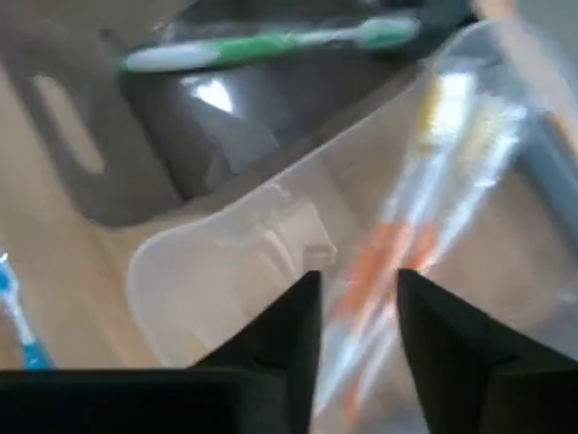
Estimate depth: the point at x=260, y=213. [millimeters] 239 millimeters.
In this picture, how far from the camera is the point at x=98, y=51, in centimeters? 26.5 centimeters.
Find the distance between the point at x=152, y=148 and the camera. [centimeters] 25.6 centimeters.
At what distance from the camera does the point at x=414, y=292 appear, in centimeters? 8.6 centimeters.
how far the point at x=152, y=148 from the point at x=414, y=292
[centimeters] 21.3 centimeters.
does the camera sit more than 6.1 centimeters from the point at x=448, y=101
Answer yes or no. Yes.
